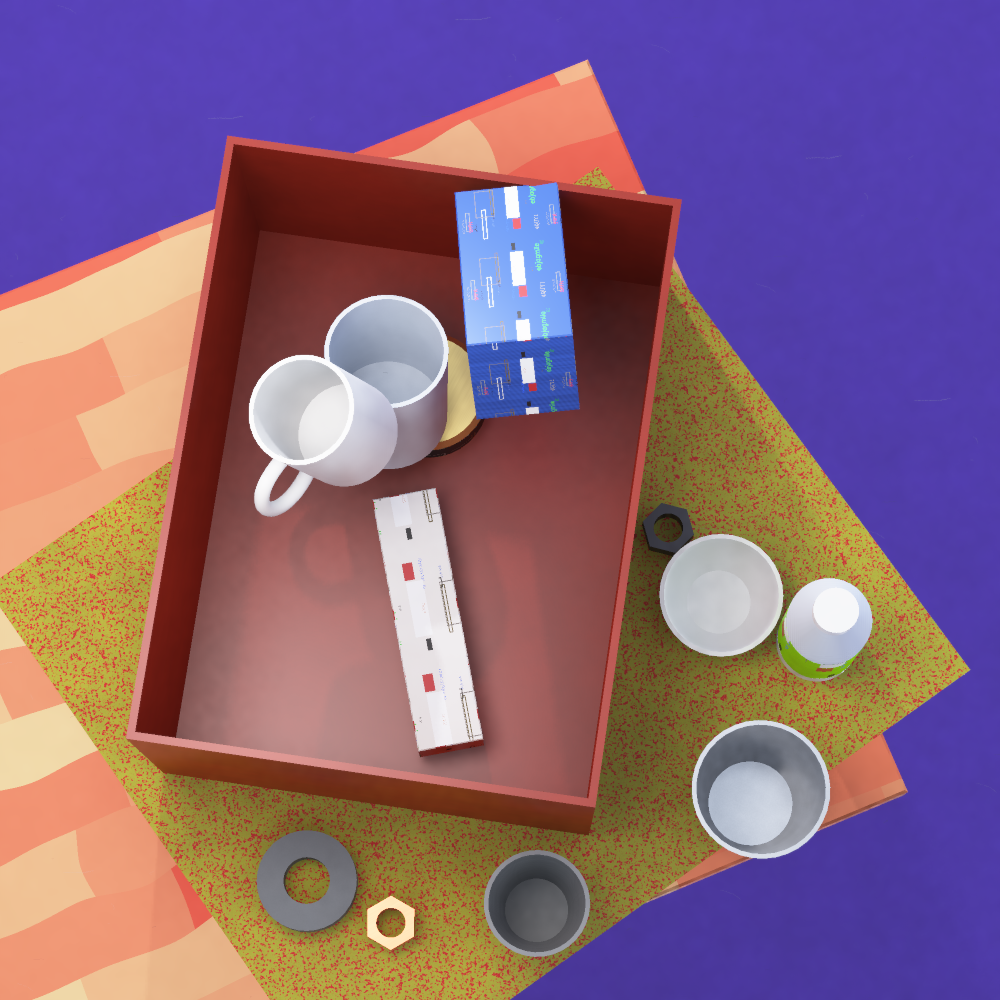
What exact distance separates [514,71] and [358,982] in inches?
51.36

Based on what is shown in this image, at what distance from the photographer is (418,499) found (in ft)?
7.542

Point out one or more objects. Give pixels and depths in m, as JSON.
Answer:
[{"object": "bottle", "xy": [823, 629], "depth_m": 2.176}, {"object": "mug", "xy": [397, 366], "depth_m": 2.315}]

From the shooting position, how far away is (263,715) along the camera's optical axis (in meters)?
2.312

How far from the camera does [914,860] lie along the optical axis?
318.7cm

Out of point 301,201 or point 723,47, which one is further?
point 723,47

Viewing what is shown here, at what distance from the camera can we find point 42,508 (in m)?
2.343

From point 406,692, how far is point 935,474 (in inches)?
42.29

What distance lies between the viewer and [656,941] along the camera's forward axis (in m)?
3.175

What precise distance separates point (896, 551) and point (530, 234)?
3.899 ft

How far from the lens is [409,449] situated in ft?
7.433

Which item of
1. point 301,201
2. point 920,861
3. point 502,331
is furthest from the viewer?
point 920,861

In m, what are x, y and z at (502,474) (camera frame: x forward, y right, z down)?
(2.342, 0.002, -0.018)

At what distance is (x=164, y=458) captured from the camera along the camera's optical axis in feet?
7.707

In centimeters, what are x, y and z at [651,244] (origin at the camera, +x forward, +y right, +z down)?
(225.5, 10.3, -17.4)

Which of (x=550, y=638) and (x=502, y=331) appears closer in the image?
(x=502, y=331)

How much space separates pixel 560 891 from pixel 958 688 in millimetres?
1017

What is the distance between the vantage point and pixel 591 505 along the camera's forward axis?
7.668 ft
